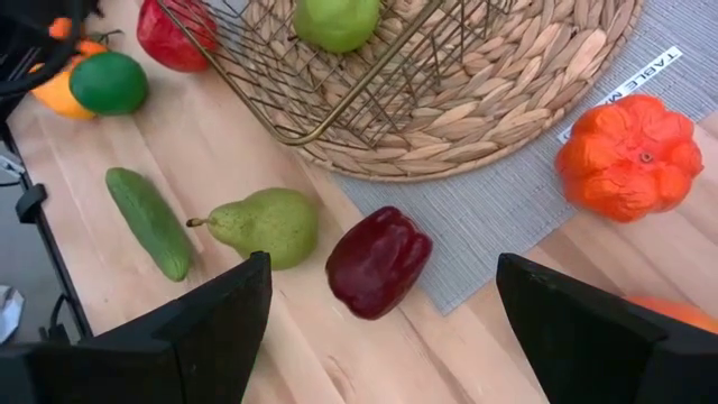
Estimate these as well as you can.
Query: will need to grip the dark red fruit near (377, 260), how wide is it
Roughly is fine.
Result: 78 millimeters.
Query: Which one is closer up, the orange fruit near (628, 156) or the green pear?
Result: The orange fruit.
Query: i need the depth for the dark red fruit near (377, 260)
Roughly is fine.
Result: 263 millimeters.
